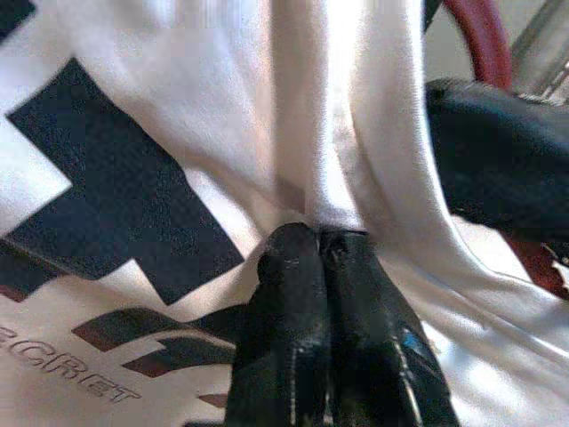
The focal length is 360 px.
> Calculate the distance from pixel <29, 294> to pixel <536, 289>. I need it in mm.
Approximately 144 millimetres
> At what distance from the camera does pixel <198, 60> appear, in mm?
Approximately 67 millimetres
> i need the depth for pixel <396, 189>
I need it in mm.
Approximately 77 millimetres
